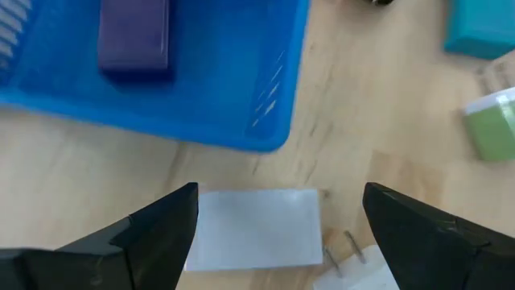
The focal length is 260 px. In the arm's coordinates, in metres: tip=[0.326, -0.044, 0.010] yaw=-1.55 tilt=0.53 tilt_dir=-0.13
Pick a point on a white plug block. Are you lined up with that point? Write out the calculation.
White plug block: pixel (353, 270)
Going straight down, the gripper lands at: (274, 193)
Error right in the image ≈ 0.035 m
Error up in the image ≈ -0.037 m
Image right, in the arm's axes = (cos(yaw), sin(yaw)) = (cos(-1.55), sin(-1.55)) = (0.021, -1.000)
Image up, in the arm's axes = (-sin(yaw), cos(yaw)) = (1.000, 0.021)
Move = error right × image right + error up × image up = 0.035 × (0.021, -1.000) + (-0.037) × (1.000, 0.021) = (-0.036, -0.036) m
Goal = tip + move = (0.326, -0.044) + (-0.036, -0.036) = (0.290, -0.080) m
Distance to move = √((-0.036)² + (-0.036)²) = 0.051 m
Lined up (within 0.02 m)? 0.051 ≥ 0.02, so no
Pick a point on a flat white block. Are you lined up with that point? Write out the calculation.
Flat white block: pixel (253, 236)
Going straight down, the gripper lands at: (274, 193)
Error right in the image ≈ -0.010 m
Error up in the image ≈ -0.022 m
Image right, in the arm's axes = (cos(yaw), sin(yaw)) = (cos(-1.55), sin(-1.55)) = (0.021, -1.000)
Image up, in the arm's axes = (-sin(yaw), cos(yaw)) = (1.000, 0.021)
Move = error right × image right + error up × image up = -0.010 × (0.021, -1.000) + (-0.022) × (1.000, 0.021) = (-0.022, 0.010) m
Goal = tip + move = (0.326, -0.044) + (-0.022, 0.010) = (0.304, -0.034) m
Distance to move = √((-0.022)² + 0.010²) = 0.024 m
Lined up (within 0.02 m)? 0.024 ≥ 0.02, so no
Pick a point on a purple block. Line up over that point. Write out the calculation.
Purple block: pixel (132, 36)
Going straight down, the gripper lands at: (274, 193)
Error right in the image ≈ -0.072 m
Error up in the image ≈ 0.076 m
Image right, in the arm's axes = (cos(yaw), sin(yaw)) = (cos(-1.55), sin(-1.55)) = (0.021, -1.000)
Image up, in the arm's axes = (-sin(yaw), cos(yaw)) = (1.000, 0.021)
Move = error right × image right + error up × image up = -0.072 × (0.021, -1.000) + 0.076 × (1.000, 0.021) = (0.074, 0.074) m
Goal = tip + move = (0.326, -0.044) + (0.074, 0.074) = (0.400, 0.030) m
Distance to move = √(0.074² + 0.074²) = 0.105 m
Already lined up (within 0.02 m)? 0.105 ≥ 0.02, so no
